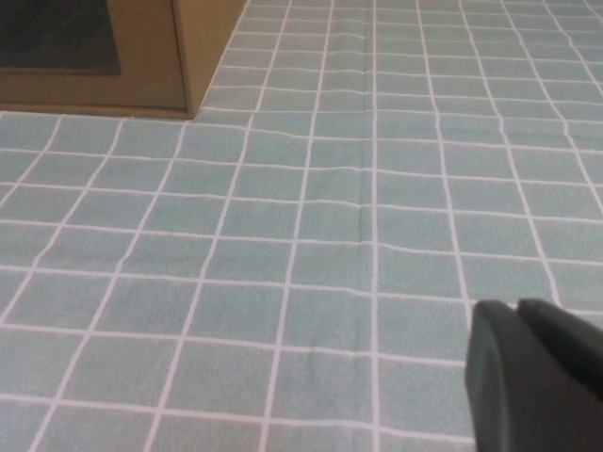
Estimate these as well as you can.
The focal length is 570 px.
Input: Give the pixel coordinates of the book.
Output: I can't tell, because I don't see any book.
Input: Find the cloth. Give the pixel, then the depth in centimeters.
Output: 367,217, 35.8 centimetres
